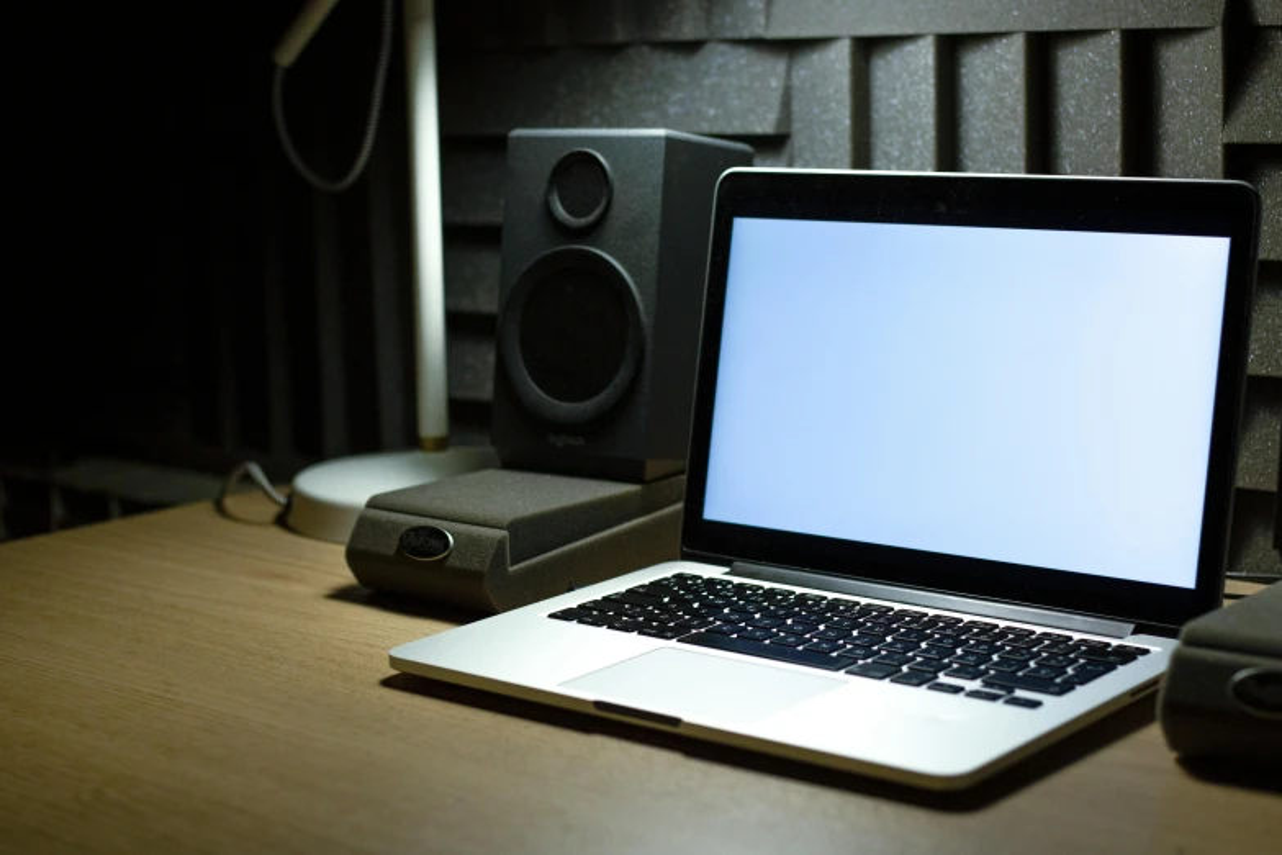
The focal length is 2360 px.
**Question:** longest dimension the blank white screen @ (970, 390)
A. 11.4 cm
B. 24.9 cm
**Answer:** B.

**Question:** Test: the laptop @ (920, 477) width greater than 40 cm?
A. Yes
B. No
**Answer:** B.

**Question:** I'm curious how wide the black bezel @ (993, 213) is.
A. 27.3 cm
B. 6.6 cm
C. 17.0 cm
D. 10.6 cm
**Answer:** A.

